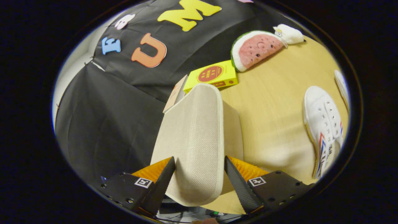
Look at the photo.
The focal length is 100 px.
Question: At what distance from the camera does the wooden table at [270, 102] appear? Use centimeters.
Answer: That's 24.1 centimeters.

Question: Is the flat yellow box at [213, 76] further away from the camera than the watermelon-slice plush at [256, 49]?
Answer: yes

Question: How far off is point [154, 106] from whoever took this picture? Use centimeters.
Answer: Roughly 91.5 centimeters from the viewpoint.

Question: Estimate how far from the lens point [234, 139] is. Use centimeters.
Answer: 21.3 centimeters.

Question: How far away does point [146, 50] sit from the point where this was shot? Use centimeters.
Answer: Depth: 55.6 centimeters.

